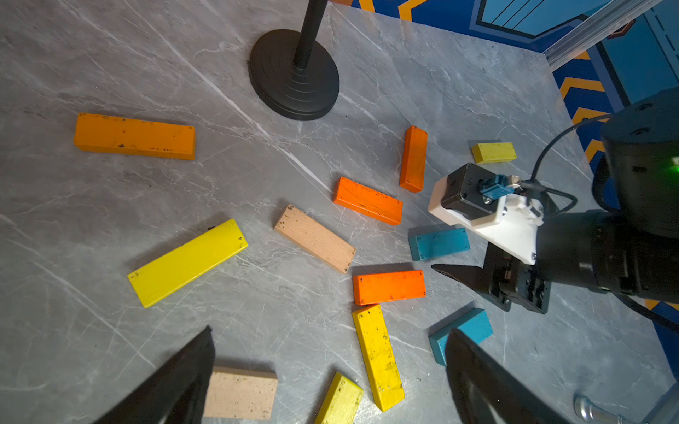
(1) Measure the width of the orange block at <354, 196> from the image. No need to be exact. Reply in plain English.
Solution: That'd be about 3 centimetres.
(2) need width of the yellow bar at <161, 277>
No need to be exact. Reply in plain English.
Solution: The yellow bar at <161, 277>: about 3 centimetres.
(3) The orange block at <354, 196> length? No need to be exact. Reply in plain English.
Solution: That's around 9 centimetres.
(4) How much is the distance from the orange bar at <413, 165> to the yellow bar at <161, 277>? No need to be exact. Reply in plain English.
Solution: That's roughly 31 centimetres.
